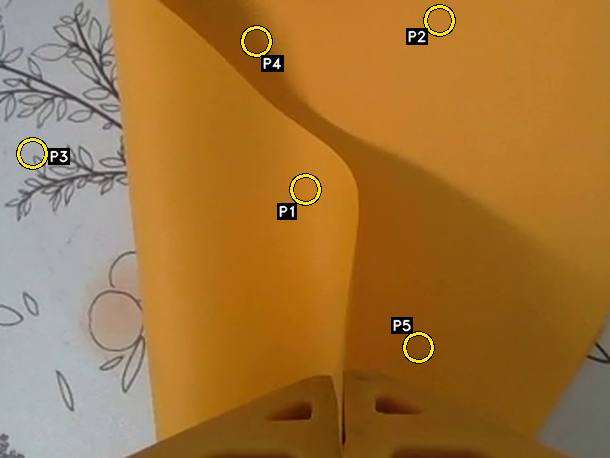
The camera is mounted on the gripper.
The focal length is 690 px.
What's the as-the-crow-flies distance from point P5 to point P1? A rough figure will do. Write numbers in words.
Twenty-nine millimetres.

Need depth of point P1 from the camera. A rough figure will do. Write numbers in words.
One hundred seven millimetres.

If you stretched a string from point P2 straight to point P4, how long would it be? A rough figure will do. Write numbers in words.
Thirty millimetres.

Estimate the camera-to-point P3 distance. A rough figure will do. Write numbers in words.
One hundred twenty-three millimetres.

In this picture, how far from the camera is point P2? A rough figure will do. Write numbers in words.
One hundred one millimetres.

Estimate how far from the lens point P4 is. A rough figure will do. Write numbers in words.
One hundred ten millimetres.

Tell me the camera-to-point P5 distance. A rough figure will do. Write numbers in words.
One hundred one millimetres.

